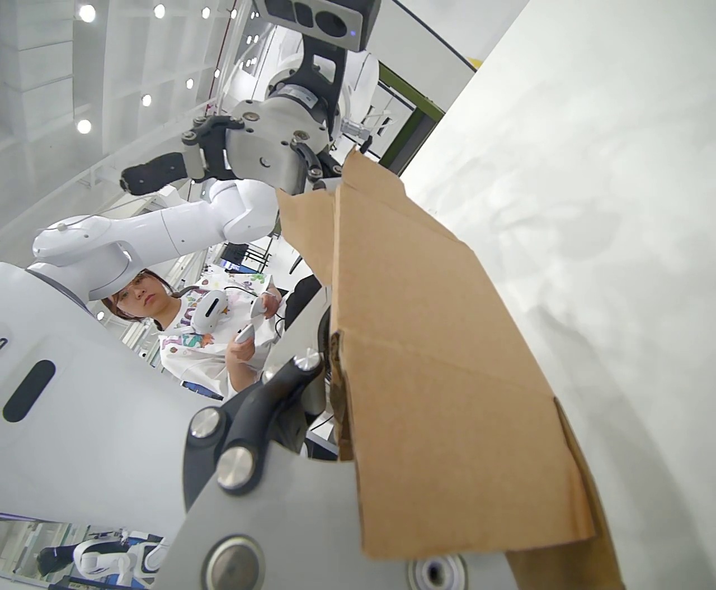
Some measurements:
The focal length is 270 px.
Question: Which is closer: the point at <594, 224>, the point at <149, 436>?
Answer: The point at <594, 224>

Question: Which is closer: the point at <609, 453>, the point at <220, 290>?
Answer: The point at <609, 453>

Question: Which is closer: the point at <325, 82>, the point at <403, 355>?
Answer: The point at <403, 355>

Question: How far does the camera sit from the point at <620, 115>? I need it in centimeters. A rough figure will do.
Answer: 21 cm

Question: Kindly provide the distance between the point at <149, 436> and the point at <403, 355>. I need it in centimeters. A rough figure will do.
Answer: 46 cm

Question: What's the distance between the point at <609, 453> and the point at <325, 82>? I need it in centimeters. A rough figure will do.
Answer: 33 cm

Question: If you measured straight from the point at <594, 224> to the point at <620, 115> with a ruler, what would you get? I need it in centimeters. A rough figure will do.
Answer: 11 cm

